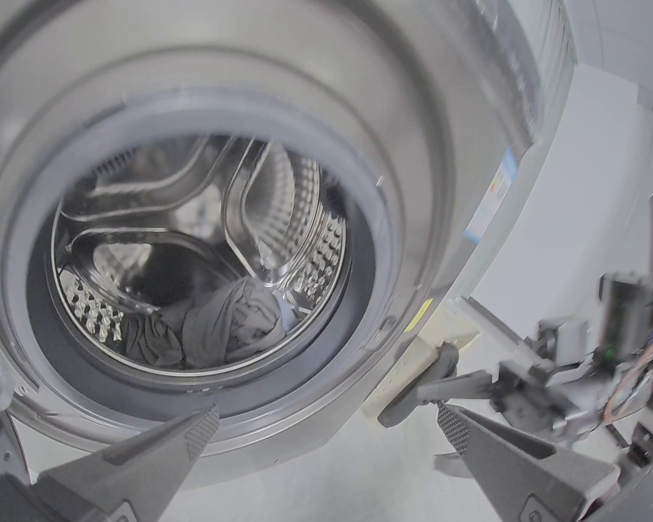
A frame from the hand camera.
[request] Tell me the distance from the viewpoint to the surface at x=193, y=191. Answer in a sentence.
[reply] I'd estimate 0.341 meters.
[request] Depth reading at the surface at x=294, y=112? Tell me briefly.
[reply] About 0.102 meters from the camera.
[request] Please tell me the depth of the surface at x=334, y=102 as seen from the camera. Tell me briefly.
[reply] Roughly 0.115 meters from the viewpoint.
